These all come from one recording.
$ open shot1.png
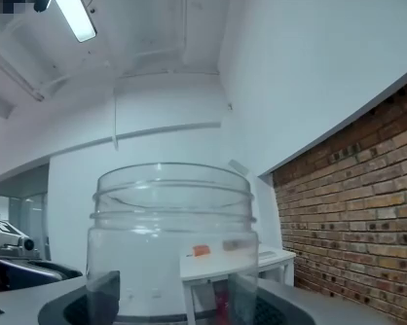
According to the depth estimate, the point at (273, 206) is 1.38 m from the camera.
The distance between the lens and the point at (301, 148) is 0.90 m.
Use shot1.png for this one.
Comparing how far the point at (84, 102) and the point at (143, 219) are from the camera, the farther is the point at (84, 102).
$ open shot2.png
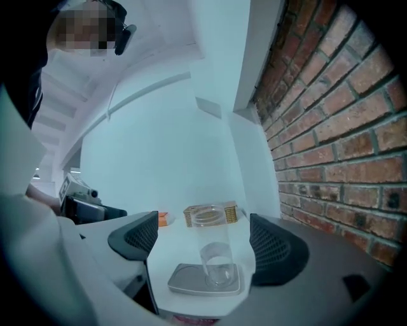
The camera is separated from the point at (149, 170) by 0.74 m.
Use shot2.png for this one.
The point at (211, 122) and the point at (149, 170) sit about 0.65 m from each other.
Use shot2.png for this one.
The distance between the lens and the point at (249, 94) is 0.42 m.
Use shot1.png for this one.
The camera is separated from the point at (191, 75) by 1.97 m.
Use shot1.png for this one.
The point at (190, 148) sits 1.64 m from the camera.
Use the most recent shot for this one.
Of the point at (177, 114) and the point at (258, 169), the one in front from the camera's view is the point at (258, 169).
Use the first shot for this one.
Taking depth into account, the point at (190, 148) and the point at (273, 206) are 1.05 m apart.
